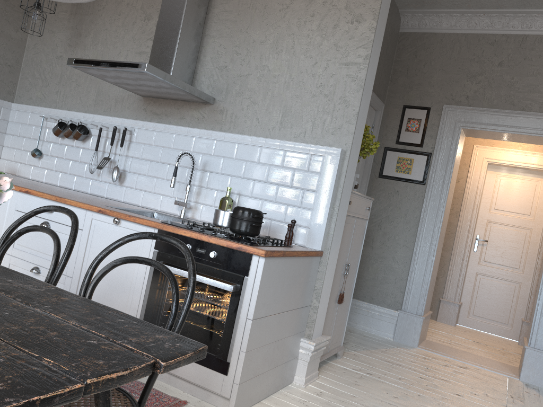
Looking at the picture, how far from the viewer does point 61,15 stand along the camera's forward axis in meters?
4.31

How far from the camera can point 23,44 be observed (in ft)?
14.7

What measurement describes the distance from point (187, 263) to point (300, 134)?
1867 millimetres

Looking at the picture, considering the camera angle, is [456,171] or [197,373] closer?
[197,373]

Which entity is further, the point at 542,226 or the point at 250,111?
the point at 542,226

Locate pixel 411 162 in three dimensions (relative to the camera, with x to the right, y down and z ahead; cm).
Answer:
(122, -42, 478)

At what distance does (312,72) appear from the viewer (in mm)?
3158

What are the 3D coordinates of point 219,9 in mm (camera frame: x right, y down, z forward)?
(-547, -1467, 3545)

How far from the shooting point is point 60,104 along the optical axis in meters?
4.20

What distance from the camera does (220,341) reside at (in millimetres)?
2383

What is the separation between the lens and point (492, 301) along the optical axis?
6139mm

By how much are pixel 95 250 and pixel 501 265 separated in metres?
5.16

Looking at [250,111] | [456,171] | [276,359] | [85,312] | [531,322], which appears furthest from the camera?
[456,171]

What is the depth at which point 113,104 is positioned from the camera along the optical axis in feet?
12.9

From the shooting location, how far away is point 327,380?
3142 mm

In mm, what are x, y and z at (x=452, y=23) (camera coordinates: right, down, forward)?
(1616, -1815, 4720)

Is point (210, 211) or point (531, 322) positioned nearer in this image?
point (210, 211)

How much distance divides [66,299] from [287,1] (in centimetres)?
271

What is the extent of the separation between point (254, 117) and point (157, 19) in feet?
4.30

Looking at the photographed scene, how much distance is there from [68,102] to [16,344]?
3.77 meters

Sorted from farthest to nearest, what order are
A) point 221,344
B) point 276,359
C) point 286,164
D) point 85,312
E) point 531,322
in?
point 531,322 > point 286,164 > point 276,359 > point 221,344 > point 85,312

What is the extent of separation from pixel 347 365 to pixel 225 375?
1.46 metres

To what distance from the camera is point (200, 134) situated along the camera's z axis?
3453 millimetres
